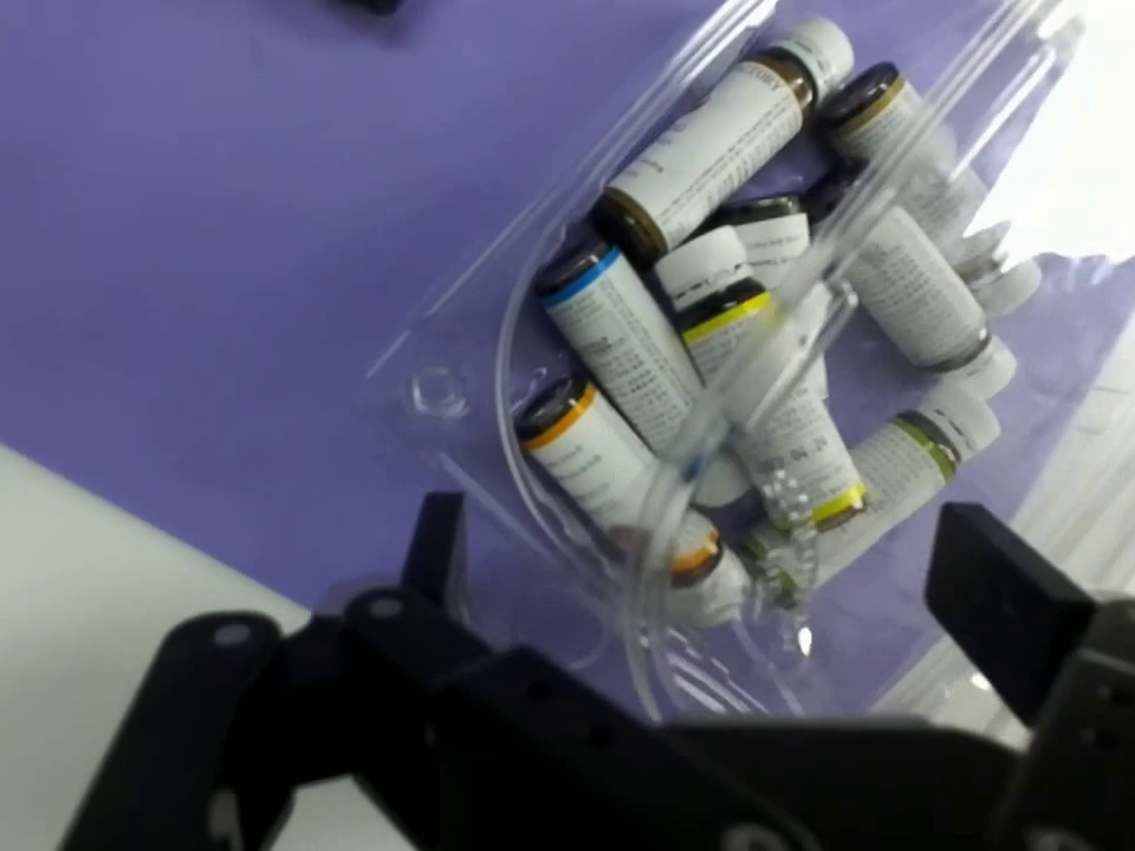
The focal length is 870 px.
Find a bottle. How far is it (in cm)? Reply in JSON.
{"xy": [687, 173], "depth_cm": 21.9}
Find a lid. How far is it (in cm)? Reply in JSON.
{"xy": [704, 264], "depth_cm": 21.5}
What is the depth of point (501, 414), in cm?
23.0
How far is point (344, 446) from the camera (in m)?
0.225
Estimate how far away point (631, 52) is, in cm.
23.3
